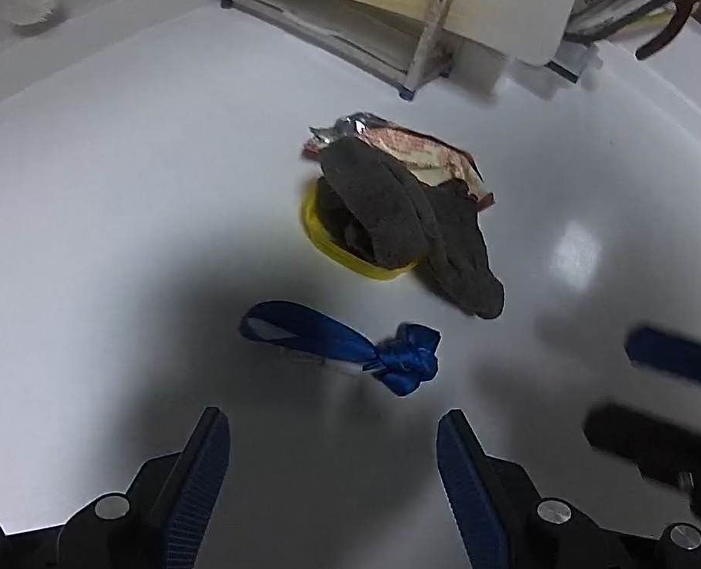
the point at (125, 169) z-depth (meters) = 0.25
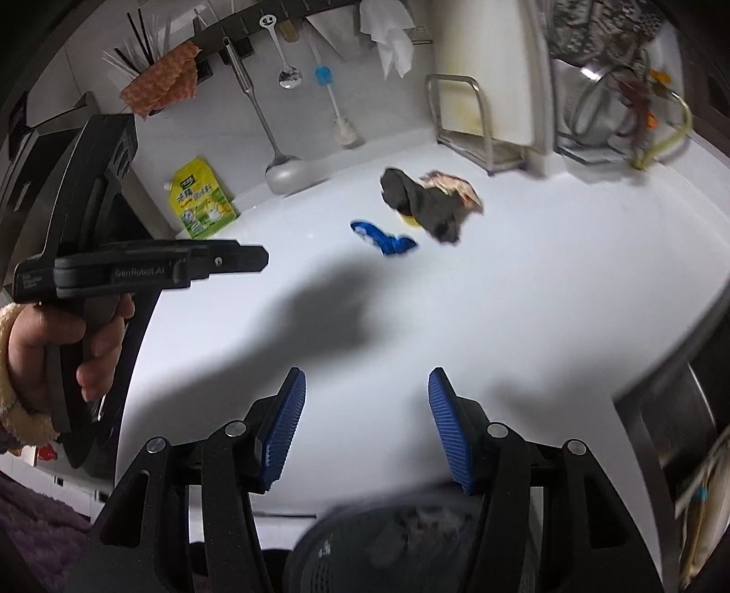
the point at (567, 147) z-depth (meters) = 0.31
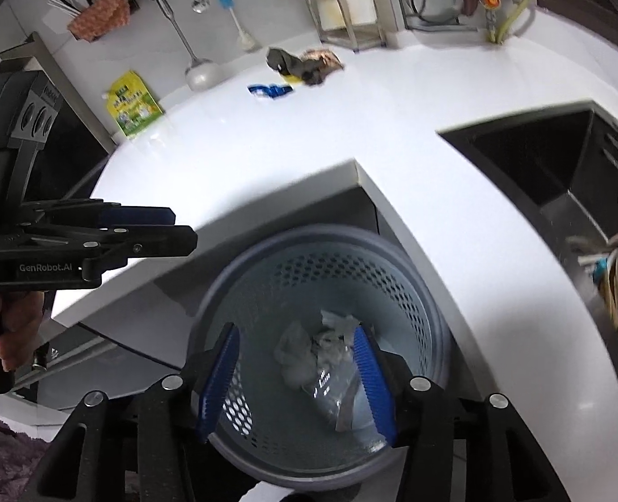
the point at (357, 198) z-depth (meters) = 0.32
